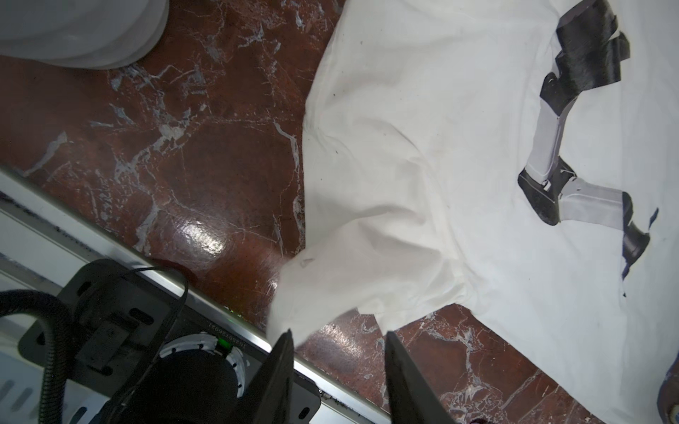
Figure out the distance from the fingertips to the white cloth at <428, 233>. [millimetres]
I'd put it at 148 mm.
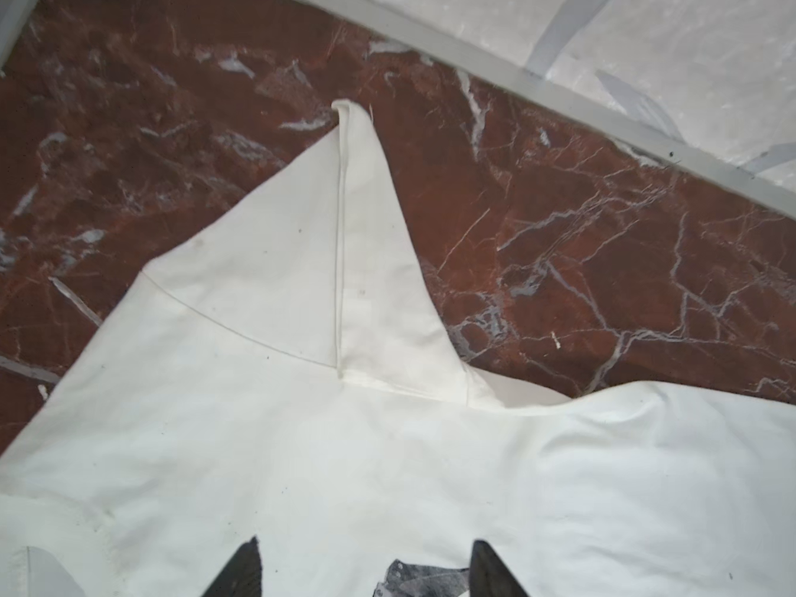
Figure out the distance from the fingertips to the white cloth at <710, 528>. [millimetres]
I'd put it at 310 mm.
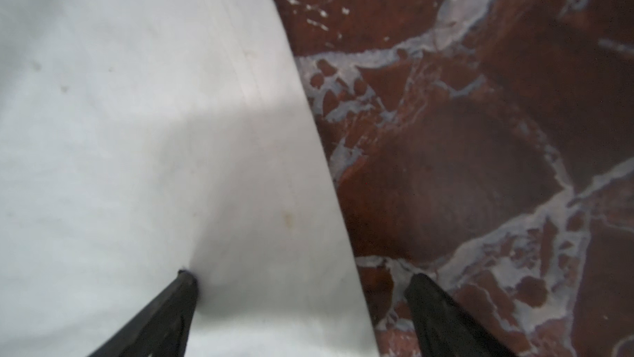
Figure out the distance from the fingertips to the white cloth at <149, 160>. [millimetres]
I'd put it at 73 mm.
